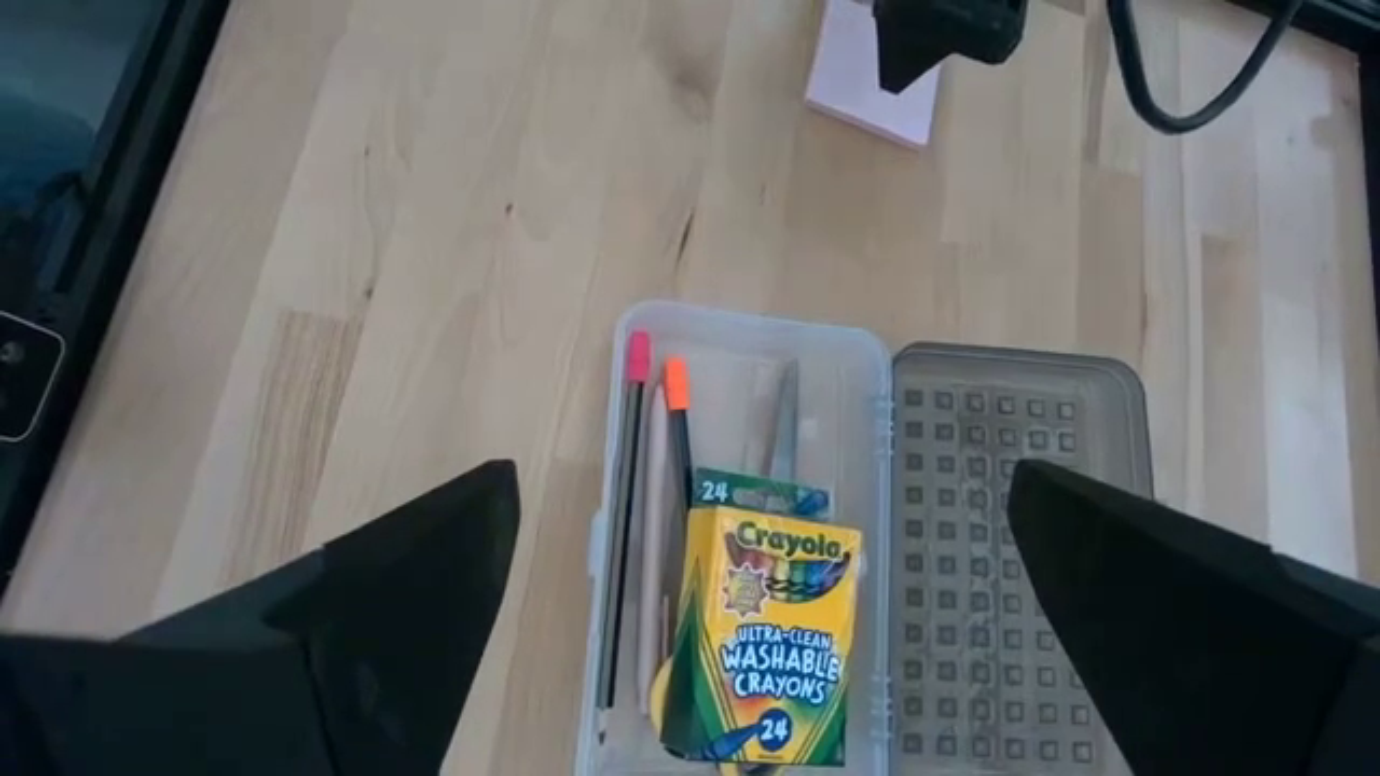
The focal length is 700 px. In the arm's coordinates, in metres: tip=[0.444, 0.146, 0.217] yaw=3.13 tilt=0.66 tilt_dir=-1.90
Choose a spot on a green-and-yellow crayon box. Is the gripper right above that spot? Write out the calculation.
Green-and-yellow crayon box: pixel (768, 583)
Spot straight below the gripper: (613, 552)
Offset right in the image ≈ 0.059 m
Offset up in the image ≈ -0.013 m
Image right, in the arm's axes = (cos(yaw), sin(yaw)) = (cos(3.13), sin(3.13)) = (-1.000, 0.012)
Image up, in the arm's axes = (-sin(yaw), cos(yaw)) = (-0.012, -1.000)
Move = offset right × image right + offset up × image up = 0.059 × (-1.000, 0.012) + (-0.013) × (-0.012, -1.000) = (-0.059, 0.014) m
Goal = tip + move = (0.444, 0.146) + (-0.059, 0.014) = (0.385, 0.160) m
Distance to move = √((-0.059)² + 0.014²) = 0.061 m
Lined up (within 0.02 m)? 0.061 ≥ 0.02, so no
